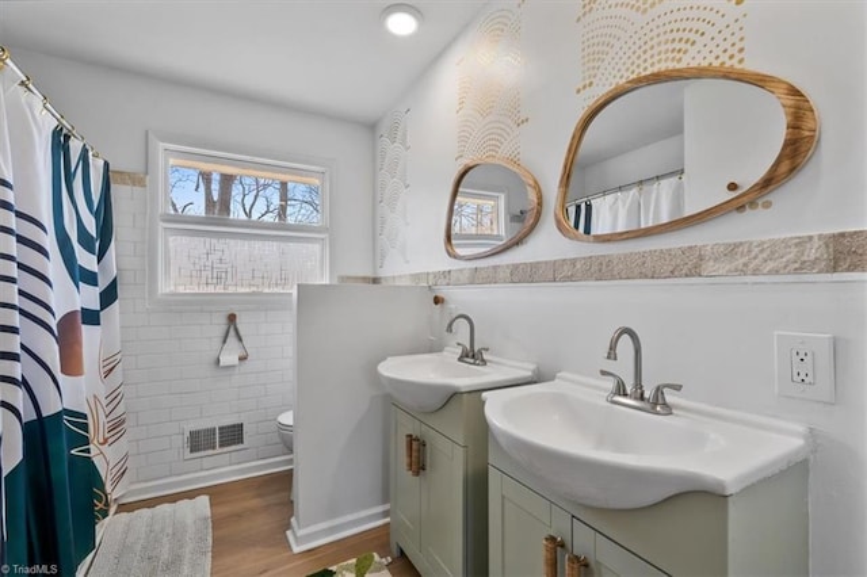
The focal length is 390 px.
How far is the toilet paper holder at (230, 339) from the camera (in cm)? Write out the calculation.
Edge pixels: (235, 313), (221, 367)
Physical size: about 37.5 cm
Size in the image = sqrt((235 - 221)^2 + (367 - 313)^2) = 56 px
Depth = focal length * physical size / size in the image = 390 * 37.5 / 56 = 261.2 cm
